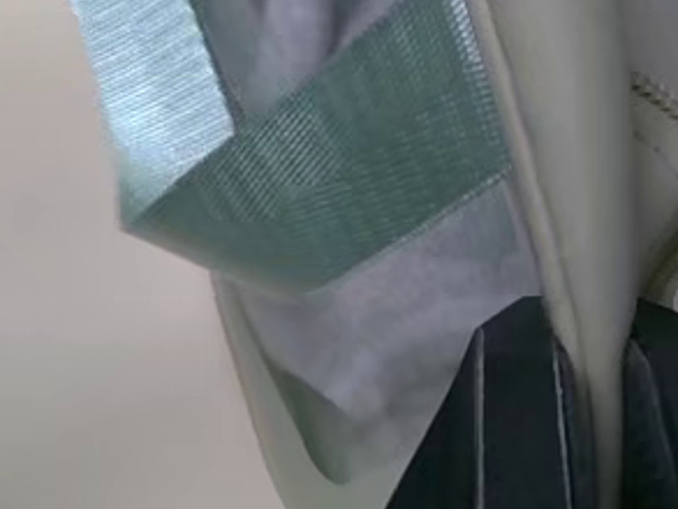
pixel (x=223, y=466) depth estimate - 0.210 m
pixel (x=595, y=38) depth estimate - 0.078 m
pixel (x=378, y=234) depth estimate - 0.119 m
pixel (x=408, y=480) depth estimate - 0.068 m
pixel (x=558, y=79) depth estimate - 0.076 m
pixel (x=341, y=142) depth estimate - 0.112 m
